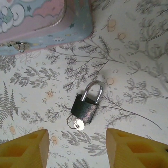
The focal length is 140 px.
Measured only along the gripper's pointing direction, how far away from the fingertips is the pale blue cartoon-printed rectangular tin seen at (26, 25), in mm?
70
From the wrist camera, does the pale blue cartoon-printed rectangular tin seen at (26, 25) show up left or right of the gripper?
left
